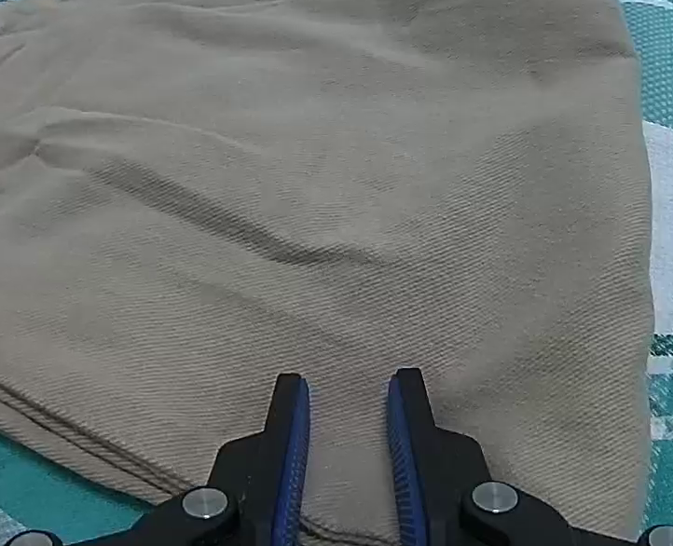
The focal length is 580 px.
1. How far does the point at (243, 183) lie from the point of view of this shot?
Roughly 6.0 inches from the viewpoint.
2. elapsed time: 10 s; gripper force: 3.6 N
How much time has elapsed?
The elapsed time is 10 s.
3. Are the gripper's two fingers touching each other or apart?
The two fingers are apart, with a gap between them.
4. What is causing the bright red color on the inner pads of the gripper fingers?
The inner pads of the gripper fingers are blue, not red.
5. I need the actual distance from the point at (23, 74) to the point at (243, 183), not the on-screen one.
My estimate is 6.5 inches.
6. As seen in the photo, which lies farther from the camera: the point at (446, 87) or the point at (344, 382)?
The point at (446, 87), it's more distant.
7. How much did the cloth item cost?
Can't tell from the photo.
